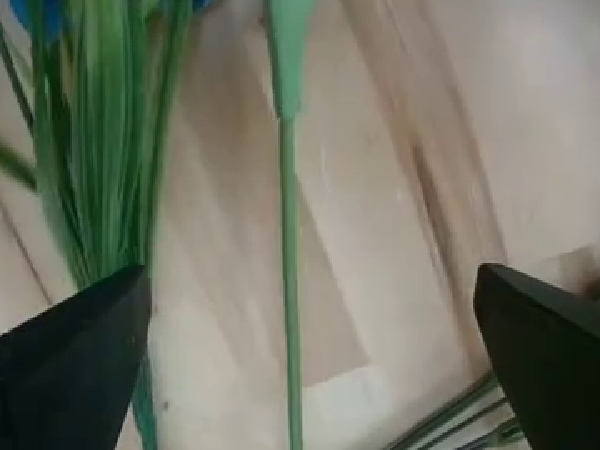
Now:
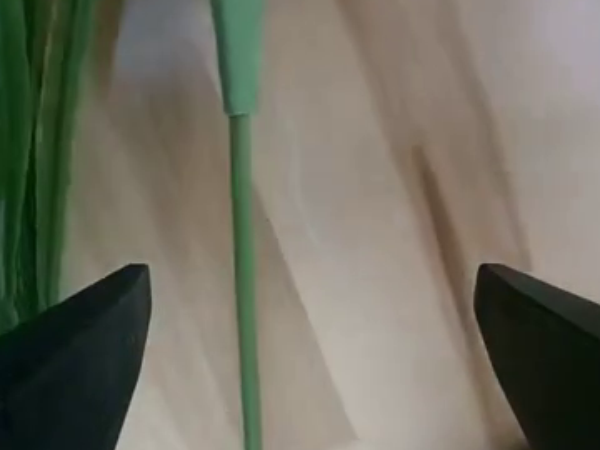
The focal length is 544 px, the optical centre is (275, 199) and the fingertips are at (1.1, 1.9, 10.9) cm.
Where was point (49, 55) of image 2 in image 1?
[154, 71]
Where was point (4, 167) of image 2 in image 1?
[126, 161]
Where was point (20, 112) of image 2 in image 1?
[139, 118]
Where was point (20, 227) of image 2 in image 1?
[131, 207]
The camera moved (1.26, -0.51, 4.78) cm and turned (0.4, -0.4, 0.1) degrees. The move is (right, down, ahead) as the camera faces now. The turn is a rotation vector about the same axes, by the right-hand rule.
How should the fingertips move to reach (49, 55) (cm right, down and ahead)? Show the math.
In image 1: (154, 71)
Lens distortion: small
With the camera's turn undone = (154, 71) rotated by (-0.4, 0.4, -0.1) degrees = (158, 75)
Disparity in x = 158 - 49 = 109 px
Pixels from centre = 158 - 275 = -117 px
Depth = (focal length × move right - pixels from centre × move ahead) / disparity = (544 × 1.26 - (-117) × 4.78) / 109 = (685.44 - (-559.26)) / 109 = 1244.7 / 109 = 11.4 cm
Right of the camera = (x - centre x) × depth / focal length = (49 - 275) × 11.4 / 544 = -4.7 cm
Down from the camera = (y - centre y) × depth / focal length = (55 - 199) × 11.4 / 544 = -3.0 cm
Offset = (right, down, depth) - fingertips = (-4.7, -3.0, 11.4) - (1.1, 1.9, 10.9) = (-5.8, -4.9, 0.5) cm
Between the fingers? no
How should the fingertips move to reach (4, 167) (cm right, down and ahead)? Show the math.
In image 1: (126, 161)
Lens distortion: small
With the camera's turn undone = (126, 161) rotated by (-0.4, 0.4, -0.1) degrees = (130, 165)
Disparity in x = 130 - 4 = 126 px
Pixels from centre = 130 - 275 = -145 px
Depth = (focal length × move right - pixels from centre × move ahead) / disparity = (544 × 1.26 - (-145) × 4.78) / 126 = (685.44 - (-693.1)) / 126 = 1378.54 / 126 = 10.9 cm
Right of the camera = (x - centre x) × depth / focal length = (4 - 275) × 10.9 / 544 = -5.4 cm
Down from the camera = (y - centre y) × depth / focal length = (167 - 199) × 10.9 / 544 = -0.6 cm
Offset = (right, down, depth) - fingertips = (-5.4, -0.6, 10.9) - (1.1, 1.9, 10.9) = (-6.5, -2.5, 0.0) cm
Between the fingers? no
